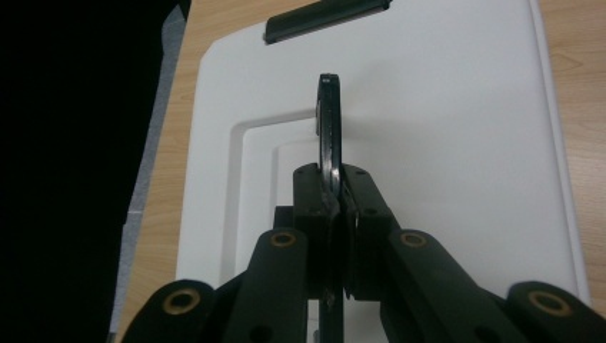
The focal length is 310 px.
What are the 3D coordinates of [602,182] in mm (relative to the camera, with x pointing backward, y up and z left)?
(-219, -8, -213)

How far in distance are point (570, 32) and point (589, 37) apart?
0.013 metres

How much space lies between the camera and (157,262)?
15.49 inches

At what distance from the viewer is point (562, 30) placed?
252mm

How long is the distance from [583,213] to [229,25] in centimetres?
44.8

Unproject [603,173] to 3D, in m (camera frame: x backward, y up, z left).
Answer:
(-0.220, -0.002, -0.215)

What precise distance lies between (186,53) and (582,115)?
1.565 ft

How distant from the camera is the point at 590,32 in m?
0.243

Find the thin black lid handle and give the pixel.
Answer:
[328, 122]

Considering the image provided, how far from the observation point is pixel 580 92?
0.237 m

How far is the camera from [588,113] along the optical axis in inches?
9.13

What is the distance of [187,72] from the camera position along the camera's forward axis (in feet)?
1.508

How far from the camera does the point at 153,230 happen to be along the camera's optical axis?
0.411 m

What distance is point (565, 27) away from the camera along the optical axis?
9.90 inches
